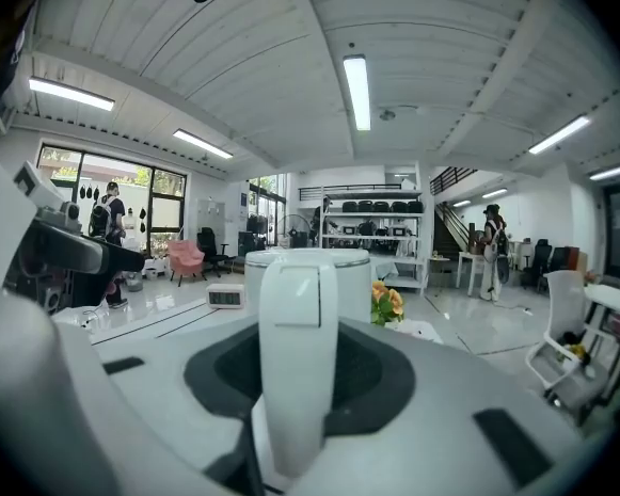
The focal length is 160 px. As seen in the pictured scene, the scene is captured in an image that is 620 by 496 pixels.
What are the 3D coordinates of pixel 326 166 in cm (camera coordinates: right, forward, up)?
(37.5, 342.5, 185.7)

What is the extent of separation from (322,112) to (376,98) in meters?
0.79

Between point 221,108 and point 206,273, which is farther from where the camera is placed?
point 206,273

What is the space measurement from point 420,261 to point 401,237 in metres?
0.58

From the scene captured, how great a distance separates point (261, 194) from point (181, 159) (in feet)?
9.11

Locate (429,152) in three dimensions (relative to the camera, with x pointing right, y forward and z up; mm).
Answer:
(2536, 2619, 1978)

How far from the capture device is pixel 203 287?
283.3 cm

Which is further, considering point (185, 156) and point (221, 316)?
point (185, 156)

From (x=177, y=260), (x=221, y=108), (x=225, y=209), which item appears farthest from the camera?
(x=225, y=209)

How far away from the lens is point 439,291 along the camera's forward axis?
2.54m

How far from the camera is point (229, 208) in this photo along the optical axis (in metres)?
4.56

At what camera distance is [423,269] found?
2.59m

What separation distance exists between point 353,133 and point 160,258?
5050mm

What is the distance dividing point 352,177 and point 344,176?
1.165 feet

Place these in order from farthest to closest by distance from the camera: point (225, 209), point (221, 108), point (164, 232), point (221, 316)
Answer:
point (225, 209)
point (164, 232)
point (221, 108)
point (221, 316)

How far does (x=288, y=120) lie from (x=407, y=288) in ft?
12.08

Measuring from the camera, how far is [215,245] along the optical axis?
12.420 feet

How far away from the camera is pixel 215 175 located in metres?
3.87

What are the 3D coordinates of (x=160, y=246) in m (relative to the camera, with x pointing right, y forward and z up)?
(-3.725, 3.146, -0.026)

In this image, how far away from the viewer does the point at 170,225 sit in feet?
10.86

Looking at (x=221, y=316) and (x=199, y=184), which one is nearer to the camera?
(x=221, y=316)

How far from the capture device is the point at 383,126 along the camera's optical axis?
6.997 ft

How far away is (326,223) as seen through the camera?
3.29 meters
